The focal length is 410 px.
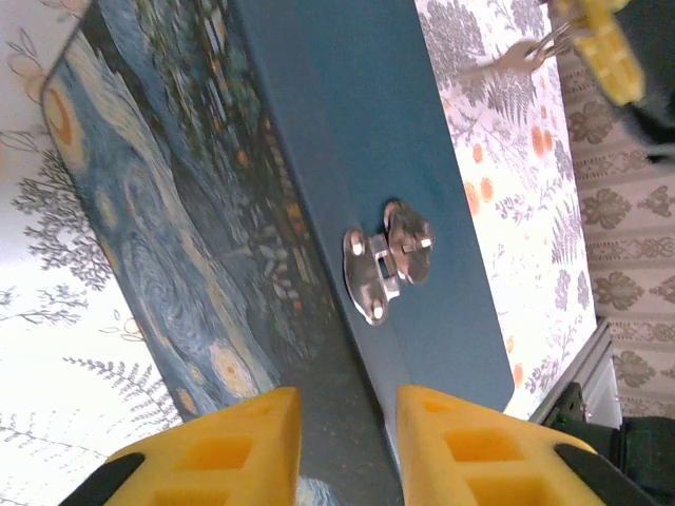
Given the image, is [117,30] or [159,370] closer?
[117,30]

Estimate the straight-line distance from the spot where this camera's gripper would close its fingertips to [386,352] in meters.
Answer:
0.014

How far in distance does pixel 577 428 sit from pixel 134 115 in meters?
0.540

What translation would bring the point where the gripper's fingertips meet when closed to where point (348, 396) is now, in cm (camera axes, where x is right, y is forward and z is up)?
(0.0, 0.4, 0.0)

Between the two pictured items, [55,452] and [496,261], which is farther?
[496,261]

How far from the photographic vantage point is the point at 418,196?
0.377 feet

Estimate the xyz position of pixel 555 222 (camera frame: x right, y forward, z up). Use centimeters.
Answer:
(29.4, 56.1, 4.2)

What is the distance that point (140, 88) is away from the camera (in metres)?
0.109

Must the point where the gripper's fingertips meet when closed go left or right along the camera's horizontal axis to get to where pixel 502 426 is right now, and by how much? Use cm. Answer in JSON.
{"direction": "right", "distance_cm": 2.6}

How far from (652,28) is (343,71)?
109 mm

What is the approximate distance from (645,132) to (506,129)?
325 mm

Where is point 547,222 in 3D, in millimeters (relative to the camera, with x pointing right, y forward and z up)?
(272, 538, 41)

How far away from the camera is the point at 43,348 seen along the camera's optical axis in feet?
0.513

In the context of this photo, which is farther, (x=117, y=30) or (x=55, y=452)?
(x=55, y=452)

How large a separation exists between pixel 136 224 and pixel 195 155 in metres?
0.054

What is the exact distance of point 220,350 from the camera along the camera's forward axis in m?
0.134

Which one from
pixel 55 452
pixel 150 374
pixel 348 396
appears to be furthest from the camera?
pixel 150 374

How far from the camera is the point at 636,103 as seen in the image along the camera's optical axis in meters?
0.159

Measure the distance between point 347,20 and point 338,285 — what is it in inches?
2.64

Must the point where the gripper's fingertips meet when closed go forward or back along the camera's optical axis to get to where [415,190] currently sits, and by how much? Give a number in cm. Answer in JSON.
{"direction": "forward", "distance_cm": 2.0}

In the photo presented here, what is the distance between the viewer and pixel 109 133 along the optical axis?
131 mm

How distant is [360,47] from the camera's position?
10.4 cm

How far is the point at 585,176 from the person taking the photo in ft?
2.215

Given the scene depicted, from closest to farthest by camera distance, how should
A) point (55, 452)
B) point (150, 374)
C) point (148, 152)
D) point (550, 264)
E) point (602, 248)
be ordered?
point (148, 152) < point (55, 452) < point (150, 374) < point (550, 264) < point (602, 248)

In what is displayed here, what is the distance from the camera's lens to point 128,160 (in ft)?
0.423

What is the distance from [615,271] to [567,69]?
1.116ft

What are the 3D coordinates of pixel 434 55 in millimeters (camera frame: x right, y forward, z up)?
(84, 371, 180)
